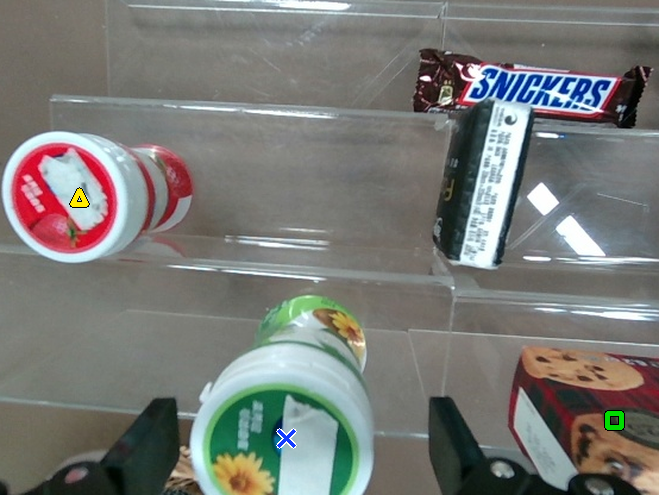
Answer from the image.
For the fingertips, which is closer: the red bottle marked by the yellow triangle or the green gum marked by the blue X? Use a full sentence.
Of the green gum marked by the blue X and the red bottle marked by the yellow triangle, the fingertips are closer to the green gum.

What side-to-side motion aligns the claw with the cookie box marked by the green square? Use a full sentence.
Lining my fingers up with the cookie box marked by the green square takes a sideways move of 10 cm right.

